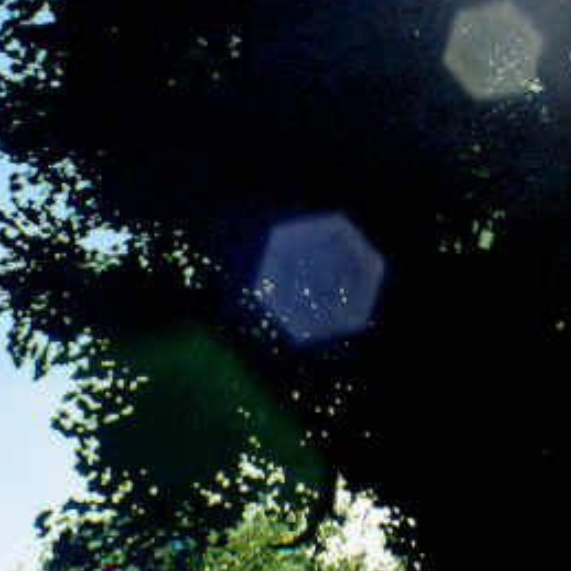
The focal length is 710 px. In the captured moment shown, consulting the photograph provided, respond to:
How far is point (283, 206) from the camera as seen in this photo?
20.7 meters

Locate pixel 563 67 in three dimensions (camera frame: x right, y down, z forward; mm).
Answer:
(5770, -4529, 13530)

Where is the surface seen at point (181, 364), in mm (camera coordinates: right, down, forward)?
(-2127, 1562, 16697)

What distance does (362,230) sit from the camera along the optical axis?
14.3 m

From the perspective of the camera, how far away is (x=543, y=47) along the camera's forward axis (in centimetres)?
1246

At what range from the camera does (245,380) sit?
1627 cm

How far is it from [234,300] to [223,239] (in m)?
1.60

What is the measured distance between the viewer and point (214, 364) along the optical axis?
53.6ft

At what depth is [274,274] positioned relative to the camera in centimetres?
1582

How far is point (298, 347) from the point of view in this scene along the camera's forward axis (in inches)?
668

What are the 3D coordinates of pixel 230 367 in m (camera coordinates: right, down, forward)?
(-1.09, 1.63, 16.52)

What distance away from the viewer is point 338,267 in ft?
55.1

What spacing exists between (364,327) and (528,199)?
4652 mm

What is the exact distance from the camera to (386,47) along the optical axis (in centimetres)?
1455
